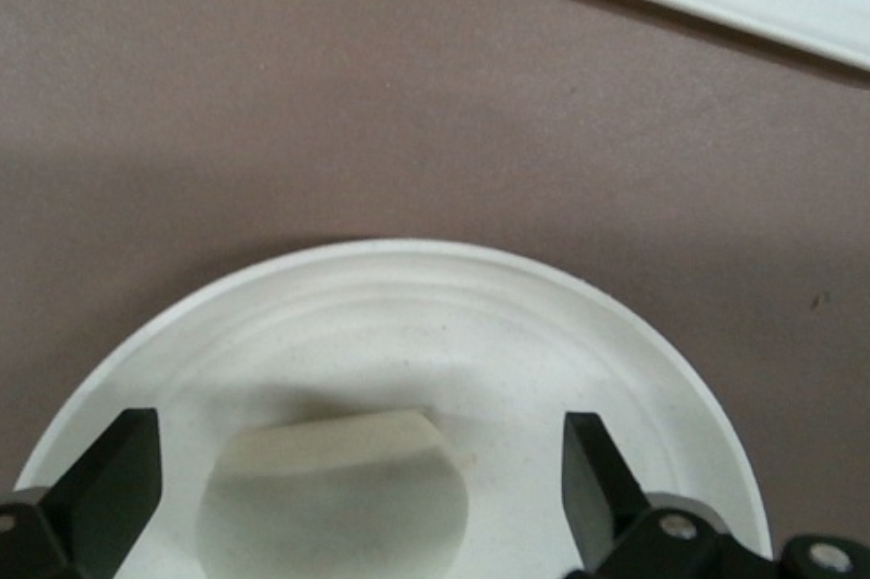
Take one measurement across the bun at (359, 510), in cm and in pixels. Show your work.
Actual size ≈ 6.4 cm
Edges: (201, 510), (466, 510)
Apparent size = 466 - 201 = 265 px
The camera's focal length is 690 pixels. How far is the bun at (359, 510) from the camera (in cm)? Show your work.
Depth = focal length · actual size / apparent size = 690 · 6.4 / 265 = 16.7 cm
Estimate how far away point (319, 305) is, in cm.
17.8
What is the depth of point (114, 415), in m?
0.167
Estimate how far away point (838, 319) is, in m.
0.203
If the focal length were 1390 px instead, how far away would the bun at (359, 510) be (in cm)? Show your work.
Depth = focal length · actual size / apparent size = 1390 · 6.4 / 265 = 33.6 cm
